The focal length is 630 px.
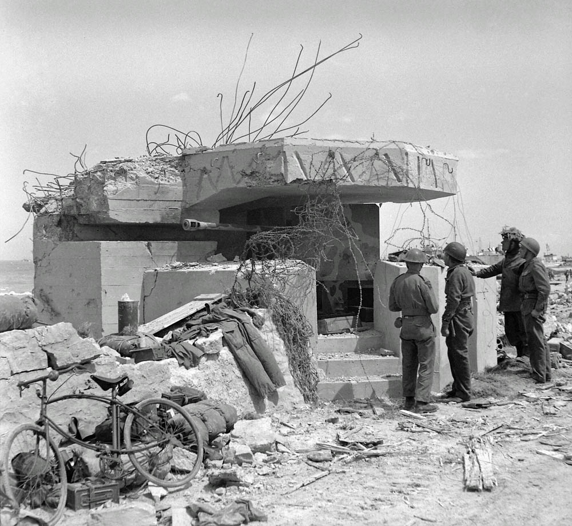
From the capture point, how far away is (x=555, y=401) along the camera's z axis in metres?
6.97

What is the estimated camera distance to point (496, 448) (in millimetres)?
5277

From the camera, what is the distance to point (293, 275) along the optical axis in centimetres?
779

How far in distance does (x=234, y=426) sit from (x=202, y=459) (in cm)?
93

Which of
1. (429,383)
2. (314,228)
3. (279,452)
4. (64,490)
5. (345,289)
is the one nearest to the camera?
(64,490)

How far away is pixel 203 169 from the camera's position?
9078 millimetres

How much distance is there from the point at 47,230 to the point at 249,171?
10.5ft

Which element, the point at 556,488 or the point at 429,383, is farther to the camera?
the point at 429,383

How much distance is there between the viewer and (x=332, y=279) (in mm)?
10242

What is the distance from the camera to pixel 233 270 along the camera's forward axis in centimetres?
785

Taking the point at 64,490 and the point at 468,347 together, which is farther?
the point at 468,347

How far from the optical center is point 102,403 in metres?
4.97

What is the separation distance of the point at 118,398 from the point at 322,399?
137 inches

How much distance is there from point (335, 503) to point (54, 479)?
1.80 m

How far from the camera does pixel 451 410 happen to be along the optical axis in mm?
6945

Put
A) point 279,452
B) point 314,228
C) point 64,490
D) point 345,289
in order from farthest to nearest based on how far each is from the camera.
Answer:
1. point 345,289
2. point 314,228
3. point 279,452
4. point 64,490

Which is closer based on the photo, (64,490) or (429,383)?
(64,490)

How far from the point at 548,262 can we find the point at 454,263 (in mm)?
53178

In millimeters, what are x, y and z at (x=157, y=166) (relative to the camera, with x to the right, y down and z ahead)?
(-1868, -1411, 9148)

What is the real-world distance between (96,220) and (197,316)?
2963mm

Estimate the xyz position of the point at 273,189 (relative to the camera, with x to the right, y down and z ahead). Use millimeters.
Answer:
(-174, -1038, 8883)

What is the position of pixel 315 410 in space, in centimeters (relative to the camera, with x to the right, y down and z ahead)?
(33, 166, 705)

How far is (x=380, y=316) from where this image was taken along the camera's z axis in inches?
362
